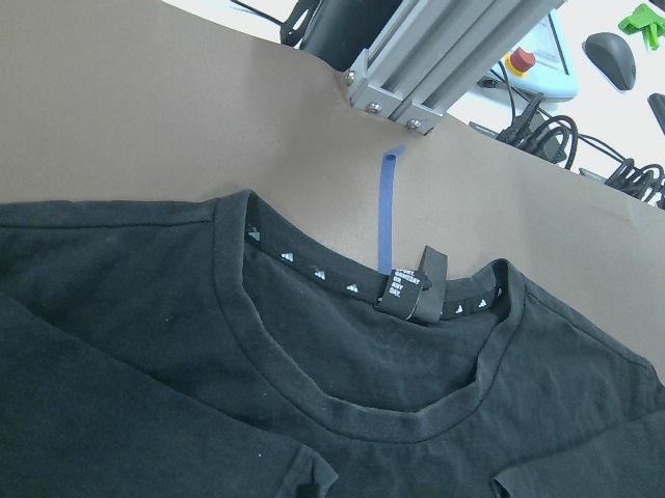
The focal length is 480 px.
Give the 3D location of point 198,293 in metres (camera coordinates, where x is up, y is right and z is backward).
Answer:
(-0.019, -0.063, -0.226)

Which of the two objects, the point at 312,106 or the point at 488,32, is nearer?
the point at 488,32

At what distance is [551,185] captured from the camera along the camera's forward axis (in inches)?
15.90

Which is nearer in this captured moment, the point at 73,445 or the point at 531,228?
the point at 73,445

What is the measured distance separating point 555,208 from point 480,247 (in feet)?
0.337

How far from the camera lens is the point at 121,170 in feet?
0.788

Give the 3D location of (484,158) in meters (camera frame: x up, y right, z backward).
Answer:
(0.073, 0.118, -0.376)

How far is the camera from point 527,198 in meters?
0.381

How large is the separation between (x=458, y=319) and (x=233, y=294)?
0.146m

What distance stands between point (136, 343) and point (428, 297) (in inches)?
6.38

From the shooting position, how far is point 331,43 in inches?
13.33

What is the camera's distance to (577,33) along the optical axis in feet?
2.612

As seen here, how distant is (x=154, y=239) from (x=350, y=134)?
0.150 m

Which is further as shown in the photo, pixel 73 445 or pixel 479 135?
pixel 479 135

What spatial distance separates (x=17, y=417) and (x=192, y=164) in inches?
5.59

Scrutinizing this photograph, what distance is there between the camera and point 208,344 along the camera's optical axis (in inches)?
8.65

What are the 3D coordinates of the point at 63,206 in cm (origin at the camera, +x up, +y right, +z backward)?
(2.0, -12.0, -21.6)

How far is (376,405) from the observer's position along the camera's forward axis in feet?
0.818

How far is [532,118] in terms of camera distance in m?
0.525

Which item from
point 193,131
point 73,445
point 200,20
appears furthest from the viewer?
point 200,20

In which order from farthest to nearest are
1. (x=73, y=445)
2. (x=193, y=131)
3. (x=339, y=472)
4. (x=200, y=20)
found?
(x=200, y=20)
(x=193, y=131)
(x=339, y=472)
(x=73, y=445)

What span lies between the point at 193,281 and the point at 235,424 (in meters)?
0.068

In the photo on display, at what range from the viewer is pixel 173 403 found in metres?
0.205
